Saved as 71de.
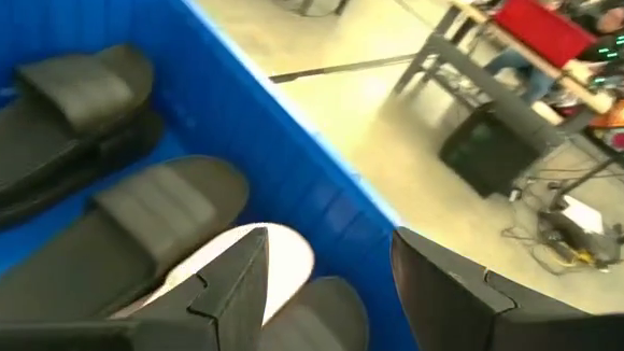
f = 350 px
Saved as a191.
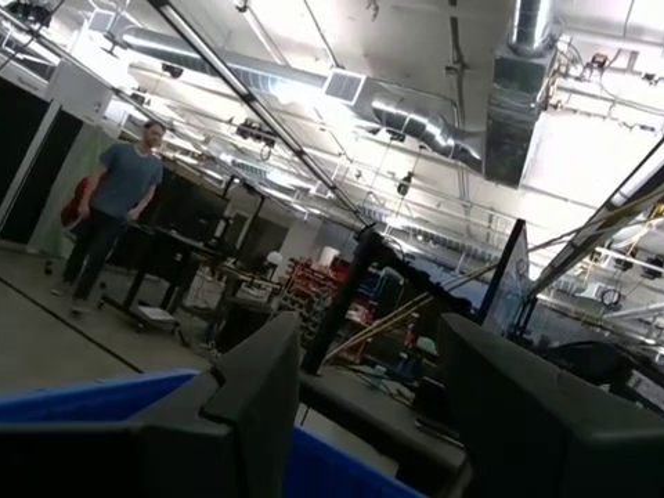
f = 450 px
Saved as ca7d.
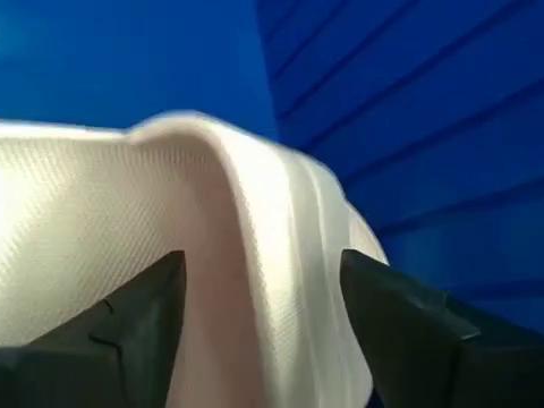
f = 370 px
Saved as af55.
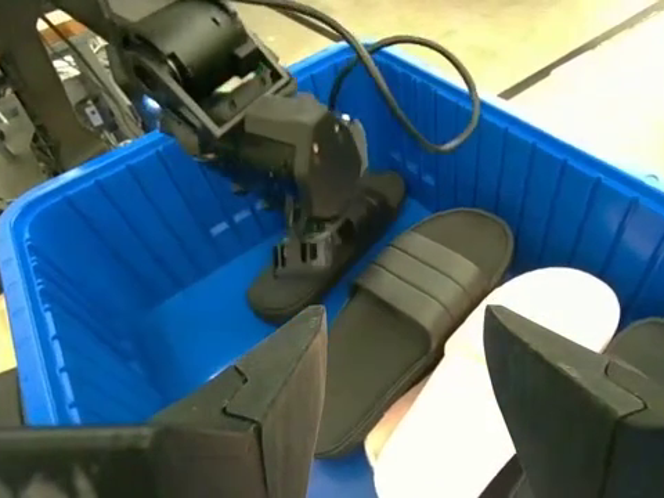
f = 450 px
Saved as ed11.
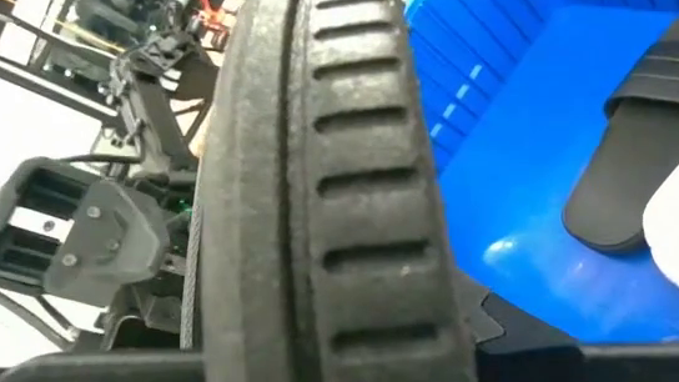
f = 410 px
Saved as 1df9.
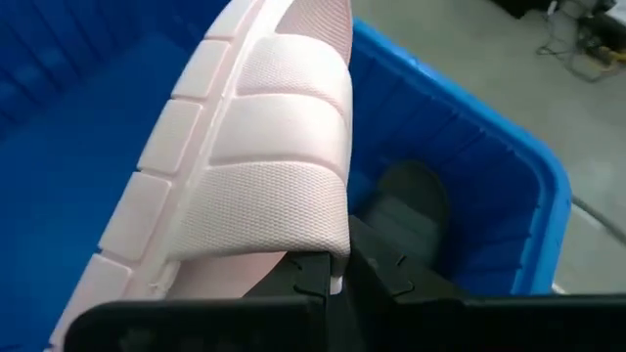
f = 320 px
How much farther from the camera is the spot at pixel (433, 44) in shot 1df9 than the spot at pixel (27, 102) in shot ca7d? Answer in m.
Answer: 1.71 m
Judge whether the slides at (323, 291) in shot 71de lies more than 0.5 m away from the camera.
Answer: no
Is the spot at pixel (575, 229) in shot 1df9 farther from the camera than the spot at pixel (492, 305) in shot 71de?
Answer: yes
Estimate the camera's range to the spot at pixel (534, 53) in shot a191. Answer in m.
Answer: ~2.21 m
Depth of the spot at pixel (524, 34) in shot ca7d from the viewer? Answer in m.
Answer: ~0.15 m
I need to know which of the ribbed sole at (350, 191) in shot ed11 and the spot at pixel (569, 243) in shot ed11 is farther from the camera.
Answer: the spot at pixel (569, 243) in shot ed11
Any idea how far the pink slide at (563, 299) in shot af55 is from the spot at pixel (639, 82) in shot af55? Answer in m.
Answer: ~2.27 m
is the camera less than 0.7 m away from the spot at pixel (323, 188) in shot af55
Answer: yes
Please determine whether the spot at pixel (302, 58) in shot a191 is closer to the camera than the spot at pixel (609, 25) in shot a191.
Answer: no
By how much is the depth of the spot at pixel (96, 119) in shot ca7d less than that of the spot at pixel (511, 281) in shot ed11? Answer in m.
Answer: 0.27 m
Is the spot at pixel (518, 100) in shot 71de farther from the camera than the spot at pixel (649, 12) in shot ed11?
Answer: yes
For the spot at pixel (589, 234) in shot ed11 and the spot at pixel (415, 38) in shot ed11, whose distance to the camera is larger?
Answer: the spot at pixel (415, 38) in shot ed11
